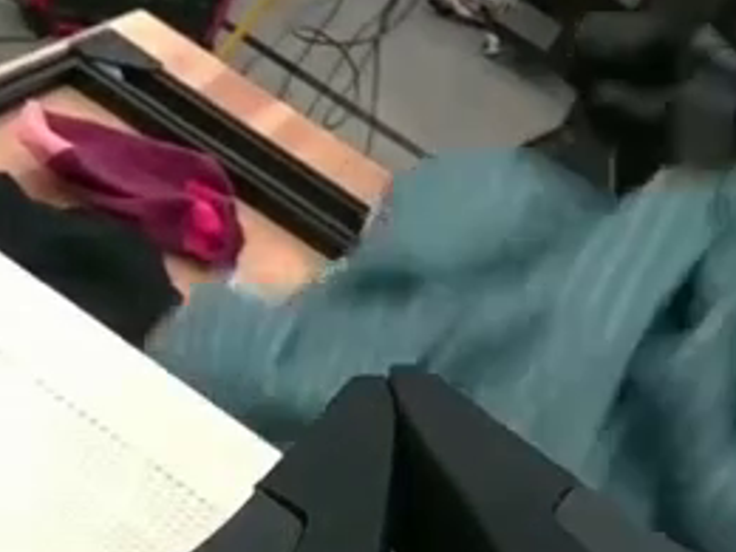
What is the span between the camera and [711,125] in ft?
1.04

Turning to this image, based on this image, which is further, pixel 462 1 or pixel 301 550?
pixel 462 1

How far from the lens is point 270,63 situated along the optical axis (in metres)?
2.63

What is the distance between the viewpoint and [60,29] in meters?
2.17

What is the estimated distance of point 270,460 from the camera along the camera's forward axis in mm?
248

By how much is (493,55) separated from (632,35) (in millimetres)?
3327

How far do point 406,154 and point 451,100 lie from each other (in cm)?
50.3

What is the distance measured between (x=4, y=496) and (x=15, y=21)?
214.1 centimetres

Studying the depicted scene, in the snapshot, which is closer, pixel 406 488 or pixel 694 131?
pixel 406 488

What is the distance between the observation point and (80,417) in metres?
0.26

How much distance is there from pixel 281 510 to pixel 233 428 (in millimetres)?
184

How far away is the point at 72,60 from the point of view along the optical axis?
0.72 m

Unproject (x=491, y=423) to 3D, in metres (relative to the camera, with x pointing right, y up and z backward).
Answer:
(0.012, -0.014, -0.089)

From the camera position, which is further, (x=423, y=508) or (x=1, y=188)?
(x=1, y=188)

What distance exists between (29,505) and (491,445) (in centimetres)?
22.8

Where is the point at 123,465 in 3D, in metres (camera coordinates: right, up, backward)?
(-0.070, -0.054, -0.260)

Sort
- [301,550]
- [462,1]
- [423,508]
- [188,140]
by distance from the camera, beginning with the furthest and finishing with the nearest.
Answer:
1. [462,1]
2. [188,140]
3. [423,508]
4. [301,550]

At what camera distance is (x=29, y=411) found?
0.26 m

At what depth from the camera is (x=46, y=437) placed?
26.5 cm

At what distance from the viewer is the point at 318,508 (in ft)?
0.23

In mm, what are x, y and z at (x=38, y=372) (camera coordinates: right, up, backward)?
(-95, -28, -259)

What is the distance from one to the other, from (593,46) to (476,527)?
0.32 m

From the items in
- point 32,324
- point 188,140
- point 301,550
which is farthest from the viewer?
point 188,140
